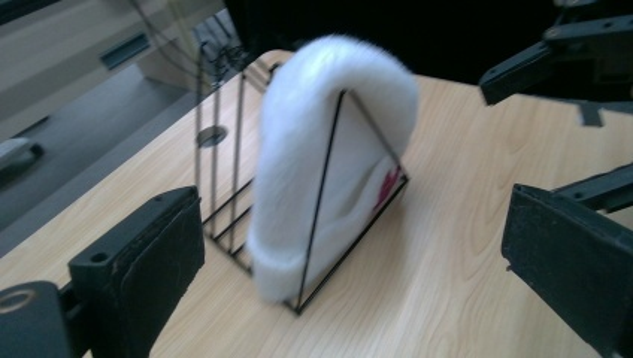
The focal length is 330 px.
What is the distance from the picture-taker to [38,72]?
3.576 feet

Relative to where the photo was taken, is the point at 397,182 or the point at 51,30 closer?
the point at 397,182

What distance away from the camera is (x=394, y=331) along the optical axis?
26.9cm

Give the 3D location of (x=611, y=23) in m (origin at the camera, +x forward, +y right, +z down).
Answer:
(0.168, 0.153, -0.081)

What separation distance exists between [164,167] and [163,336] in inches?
9.19

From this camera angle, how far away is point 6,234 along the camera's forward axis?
4.025ft

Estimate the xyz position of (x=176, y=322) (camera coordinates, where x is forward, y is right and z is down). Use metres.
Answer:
(0.301, -0.131, 0.134)

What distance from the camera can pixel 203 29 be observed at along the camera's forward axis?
6.842ft

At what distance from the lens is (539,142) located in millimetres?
381

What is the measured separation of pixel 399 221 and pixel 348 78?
198mm

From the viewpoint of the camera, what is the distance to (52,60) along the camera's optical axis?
1113 mm

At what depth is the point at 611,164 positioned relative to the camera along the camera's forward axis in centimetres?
34.6

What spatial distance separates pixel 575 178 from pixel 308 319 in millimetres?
314

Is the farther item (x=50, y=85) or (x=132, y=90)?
(x=132, y=90)

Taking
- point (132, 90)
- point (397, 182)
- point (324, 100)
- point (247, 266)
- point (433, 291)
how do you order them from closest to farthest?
1. point (324, 100)
2. point (433, 291)
3. point (247, 266)
4. point (397, 182)
5. point (132, 90)

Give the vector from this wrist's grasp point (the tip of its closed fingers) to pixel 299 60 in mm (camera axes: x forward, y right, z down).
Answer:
(69, -19, -75)

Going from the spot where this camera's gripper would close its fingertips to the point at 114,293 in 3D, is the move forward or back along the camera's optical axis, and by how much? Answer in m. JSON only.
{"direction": "back", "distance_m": 0.056}

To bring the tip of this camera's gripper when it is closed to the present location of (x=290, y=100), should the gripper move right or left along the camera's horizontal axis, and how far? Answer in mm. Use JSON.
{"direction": "left", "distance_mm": 24}

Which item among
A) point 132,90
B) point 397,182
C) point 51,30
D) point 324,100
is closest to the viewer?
point 324,100

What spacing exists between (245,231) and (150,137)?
4.478ft

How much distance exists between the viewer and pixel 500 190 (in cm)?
34.5

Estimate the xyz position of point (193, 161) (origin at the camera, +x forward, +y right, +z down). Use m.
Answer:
(0.448, -0.171, -0.024)

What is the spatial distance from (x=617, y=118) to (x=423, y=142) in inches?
9.05

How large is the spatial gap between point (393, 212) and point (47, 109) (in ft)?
4.411

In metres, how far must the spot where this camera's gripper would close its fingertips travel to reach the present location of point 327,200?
0.148

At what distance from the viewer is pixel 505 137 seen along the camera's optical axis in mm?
393

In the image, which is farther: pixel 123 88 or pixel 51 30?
pixel 123 88
